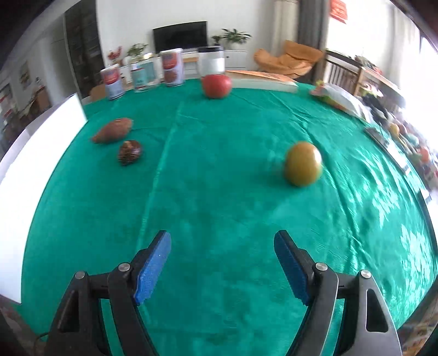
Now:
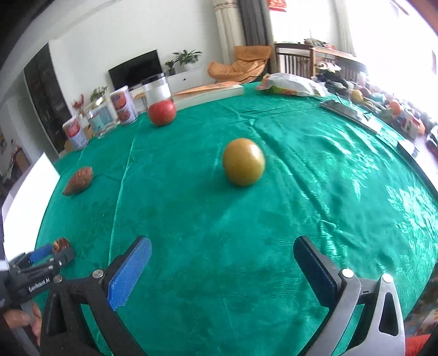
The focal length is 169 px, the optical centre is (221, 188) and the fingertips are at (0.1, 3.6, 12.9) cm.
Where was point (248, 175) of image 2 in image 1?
[306, 179]
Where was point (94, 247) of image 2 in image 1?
[124, 208]
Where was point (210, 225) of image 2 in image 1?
[262, 215]
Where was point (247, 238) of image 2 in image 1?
[295, 236]
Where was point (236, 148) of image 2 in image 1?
[304, 150]
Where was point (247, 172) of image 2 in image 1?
[306, 176]
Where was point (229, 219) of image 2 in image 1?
[281, 213]
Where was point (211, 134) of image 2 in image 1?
[266, 124]
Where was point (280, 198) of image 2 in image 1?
[324, 206]
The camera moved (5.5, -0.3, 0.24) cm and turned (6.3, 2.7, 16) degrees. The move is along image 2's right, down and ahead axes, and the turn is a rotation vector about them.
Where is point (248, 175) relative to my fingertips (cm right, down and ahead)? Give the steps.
Same point in image 1: (306, 179)
Lens distortion: too large to triangulate
Estimated depth ≈ 17.6 cm
Right of the camera = (x - centre x) · depth / focal length = (248 - 221) · 17.6 / 169 = 2.8 cm
Down from the camera = (y - centre y) · depth / focal length = (175 - 188) · 17.6 / 169 = -1.4 cm
Offset = (right, down, depth) - fingertips = (2.8, -1.4, 17.6) - (0.1, 3.6, 12.9) = (2.7, -5.0, 4.7) cm
Between the fingers? no
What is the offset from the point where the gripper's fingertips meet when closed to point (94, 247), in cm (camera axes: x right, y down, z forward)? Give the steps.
Same point in image 1: (124, 208)
Lens distortion: too large to triangulate
Estimated depth ≈ 16.3 cm
Right of the camera ≈ -16.5 cm
Down from the camera ≈ 7.7 cm
Offset = (right, down, depth) - fingertips = (-16.5, 7.7, 16.3) - (0.1, 3.6, 12.9) = (-16.6, 4.1, 3.4) cm
Between the fingers? no
